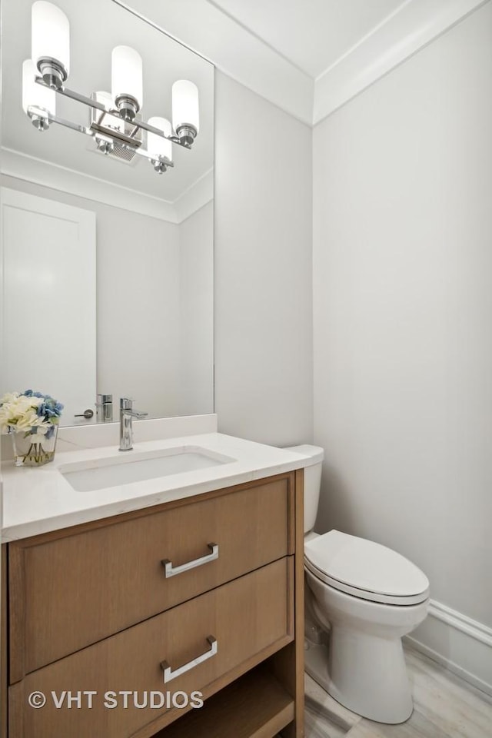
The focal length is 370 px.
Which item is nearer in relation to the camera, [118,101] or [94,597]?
[94,597]

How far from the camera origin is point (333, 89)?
5.86ft

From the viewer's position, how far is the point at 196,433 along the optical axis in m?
1.49

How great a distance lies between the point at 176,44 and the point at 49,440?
1528 mm

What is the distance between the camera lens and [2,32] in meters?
1.14

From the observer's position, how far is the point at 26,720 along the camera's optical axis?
669 mm

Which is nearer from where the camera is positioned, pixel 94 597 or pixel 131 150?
pixel 94 597

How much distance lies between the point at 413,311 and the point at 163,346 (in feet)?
3.29

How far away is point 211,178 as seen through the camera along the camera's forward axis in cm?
155

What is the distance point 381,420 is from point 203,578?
41.0 inches

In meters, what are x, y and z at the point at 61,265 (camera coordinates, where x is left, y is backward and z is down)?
(0.60, -1.21, -0.33)

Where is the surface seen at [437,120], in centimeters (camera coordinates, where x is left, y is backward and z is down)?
(-73, -142, -94)

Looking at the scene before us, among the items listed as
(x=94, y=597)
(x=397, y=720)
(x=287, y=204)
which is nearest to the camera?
(x=94, y=597)

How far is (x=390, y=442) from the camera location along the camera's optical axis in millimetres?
1590

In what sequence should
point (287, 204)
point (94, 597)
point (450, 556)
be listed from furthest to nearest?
point (287, 204) → point (450, 556) → point (94, 597)

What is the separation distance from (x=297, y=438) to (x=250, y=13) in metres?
1.81

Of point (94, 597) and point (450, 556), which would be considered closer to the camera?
point (94, 597)

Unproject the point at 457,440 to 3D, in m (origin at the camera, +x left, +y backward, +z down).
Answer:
(-0.78, -1.38, 0.26)

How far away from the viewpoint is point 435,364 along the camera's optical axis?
4.73 feet

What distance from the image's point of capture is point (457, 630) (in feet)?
4.44

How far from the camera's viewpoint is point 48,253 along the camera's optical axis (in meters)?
1.19

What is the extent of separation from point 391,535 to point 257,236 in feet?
4.68

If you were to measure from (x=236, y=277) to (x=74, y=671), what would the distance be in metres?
1.37
